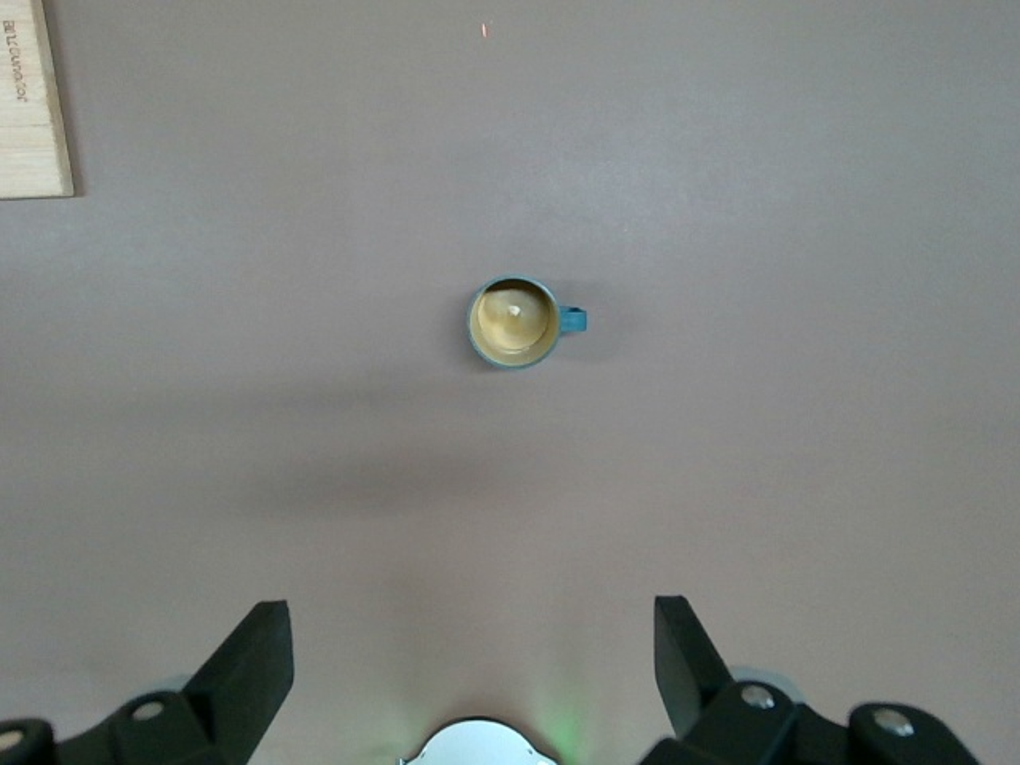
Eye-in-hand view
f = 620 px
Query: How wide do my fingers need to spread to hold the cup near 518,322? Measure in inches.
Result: ~3.6 in
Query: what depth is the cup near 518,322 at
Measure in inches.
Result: ~24.6 in
